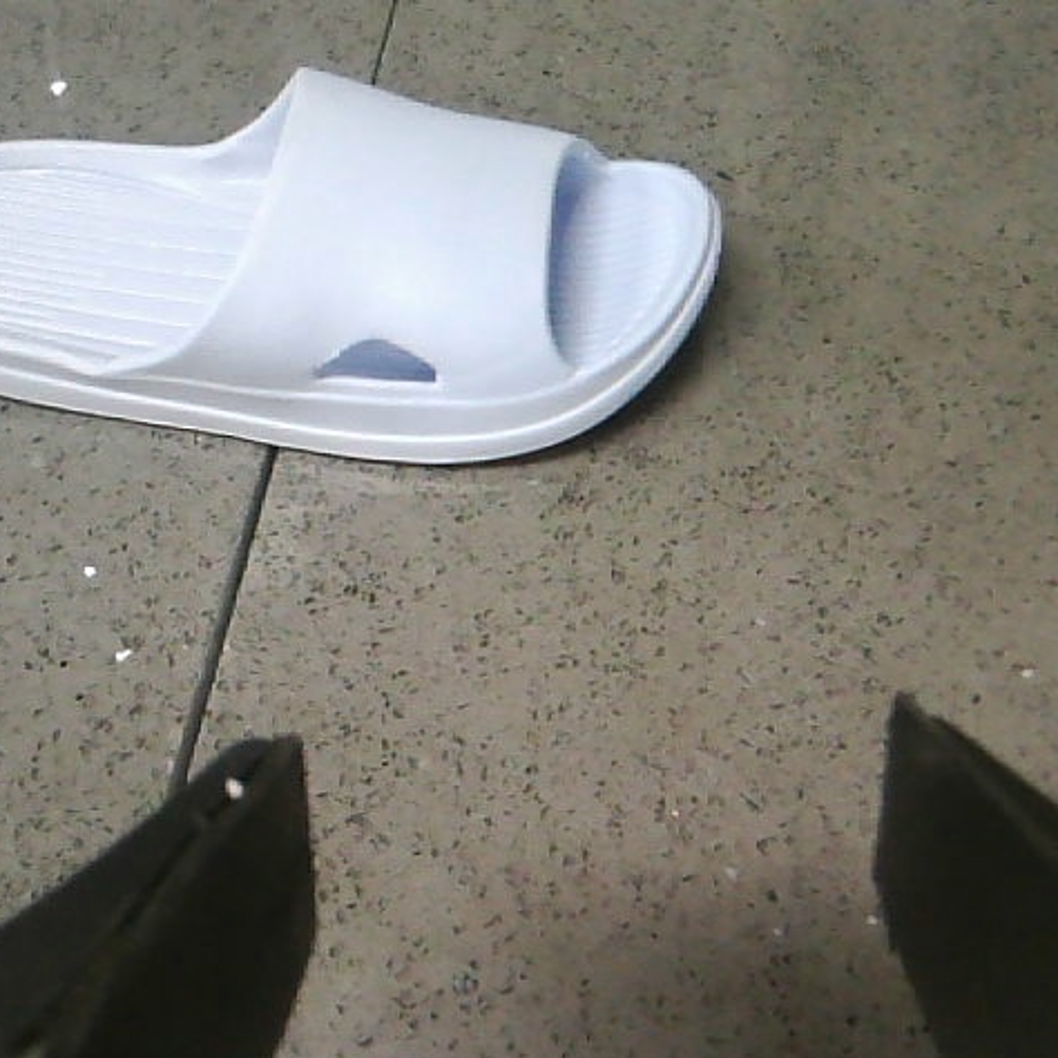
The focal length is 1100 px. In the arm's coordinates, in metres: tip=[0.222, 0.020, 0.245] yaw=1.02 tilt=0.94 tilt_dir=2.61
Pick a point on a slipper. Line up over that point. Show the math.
Slipper: pixel (385, 277)
Spot straight below the gripper: (616, 1022)
Offset right in the image ≈ -0.052 m
Offset up in the image ≈ 0.165 m
Image right, in the arm's axes = (cos(yaw), sin(yaw)) = (cos(1.02), sin(1.02)) = (0.523, 0.852)
Image up, in the arm's axes = (-sin(yaw), cos(yaw)) = (-0.852, 0.523)
Move = offset right * image right + offset up * image up = -0.052 * (0.523, 0.852) + 0.165 * (-0.852, 0.523) = (-0.168, 0.042) m
New position = tip + move = (0.222, 0.020) + (-0.168, 0.042) = (0.054, 0.062) m
Distance to move = sqrt((-0.168)^2 + 0.042^2) = 0.173 m
Lined up already (within 0.02 m)? 0.173 >= 0.02, so no
